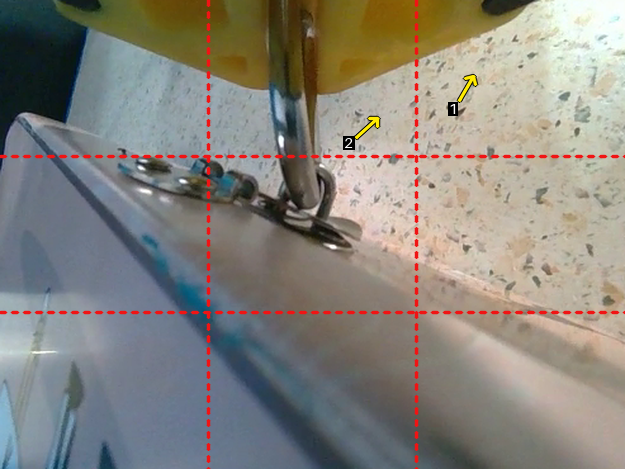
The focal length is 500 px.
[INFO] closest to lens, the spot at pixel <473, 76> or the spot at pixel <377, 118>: the spot at pixel <473, 76>
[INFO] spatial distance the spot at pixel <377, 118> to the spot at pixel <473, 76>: 1.3 inches
